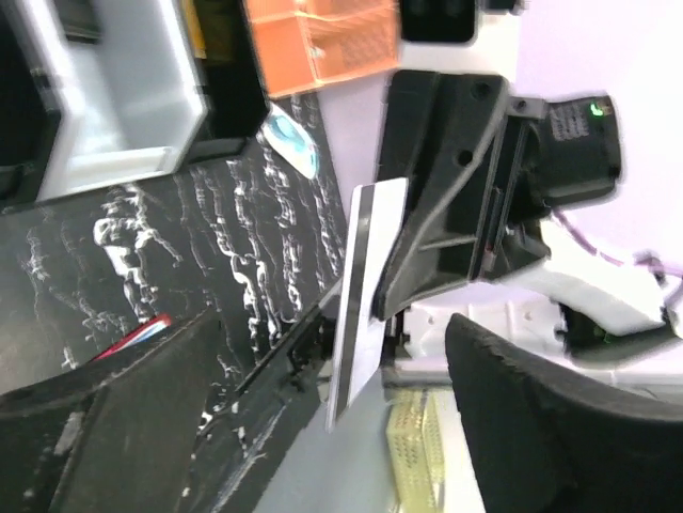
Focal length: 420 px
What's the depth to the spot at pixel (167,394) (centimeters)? 10 cm, roughly.
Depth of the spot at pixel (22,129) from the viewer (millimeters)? Looks like 223 mm.
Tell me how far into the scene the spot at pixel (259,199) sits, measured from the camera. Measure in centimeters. The spot at pixel (259,199) sits about 54 cm away.
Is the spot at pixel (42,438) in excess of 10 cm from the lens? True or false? false
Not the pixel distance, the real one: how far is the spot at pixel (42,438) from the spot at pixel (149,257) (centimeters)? That's roughly 33 cm.
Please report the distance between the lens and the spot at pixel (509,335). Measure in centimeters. It's about 51 cm away.
